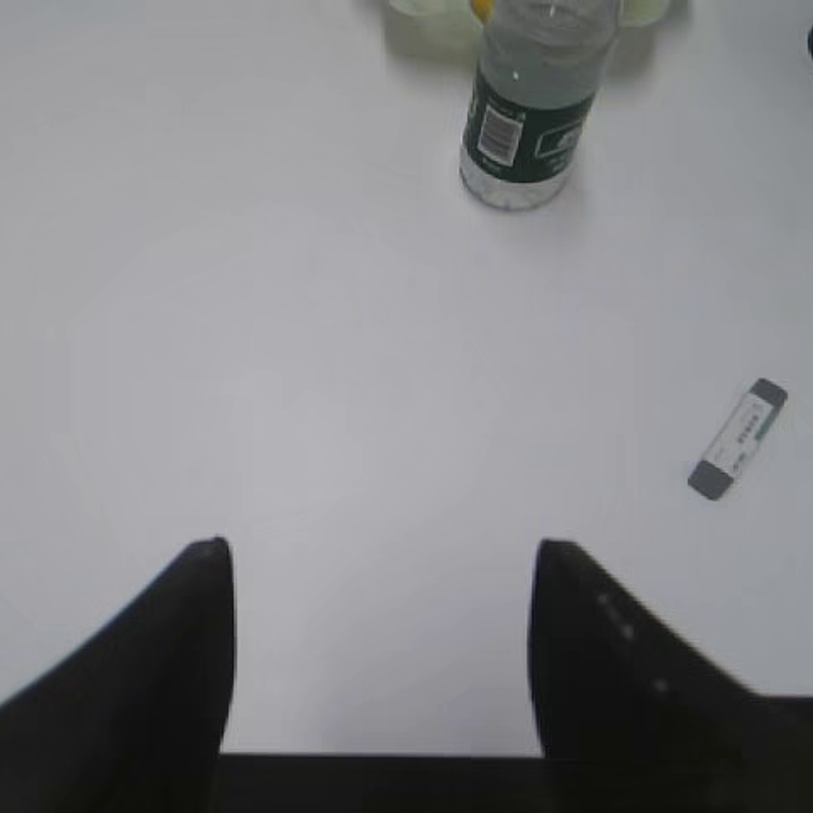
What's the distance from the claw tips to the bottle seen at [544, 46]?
304 millimeters

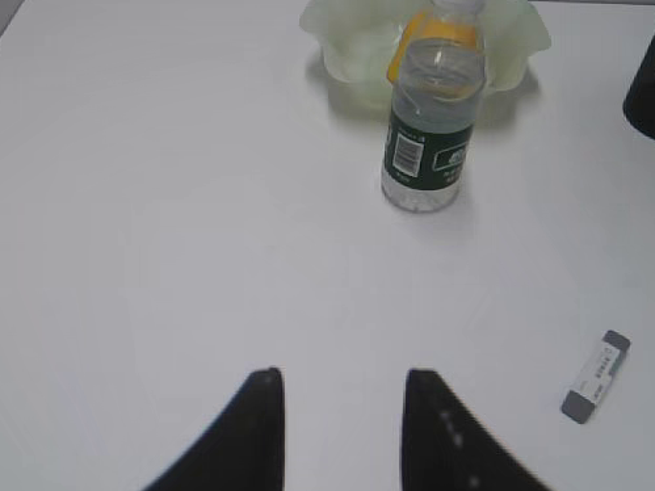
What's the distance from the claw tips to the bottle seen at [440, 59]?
319 millimeters

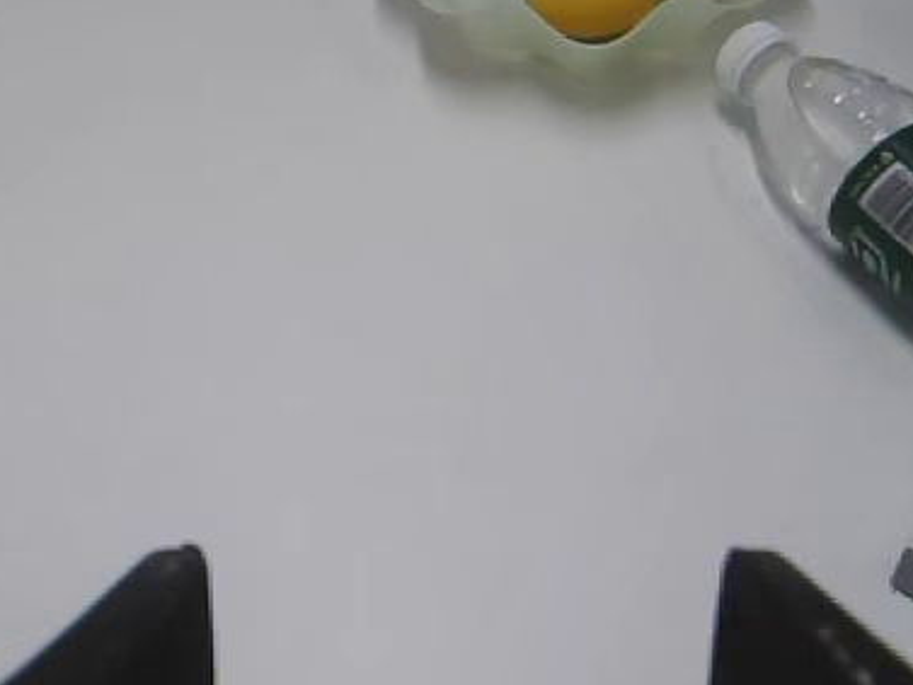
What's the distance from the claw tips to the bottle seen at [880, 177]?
364 millimeters

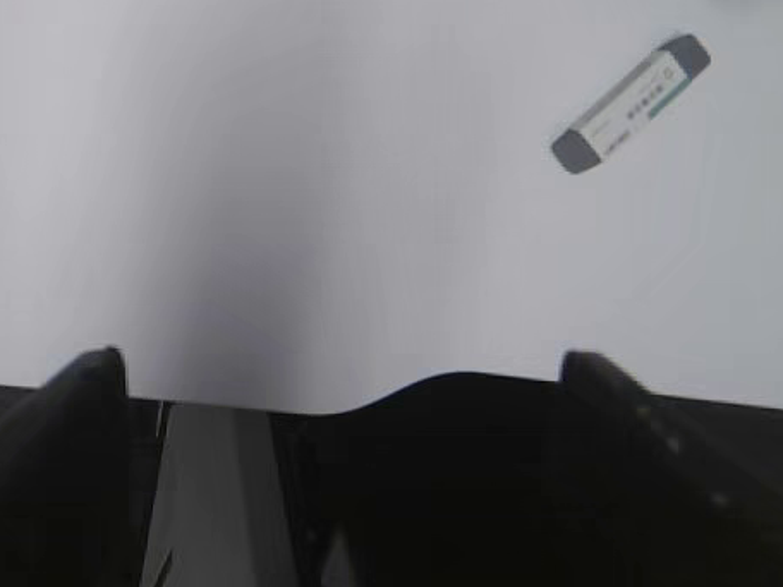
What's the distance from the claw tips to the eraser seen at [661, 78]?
244 millimeters

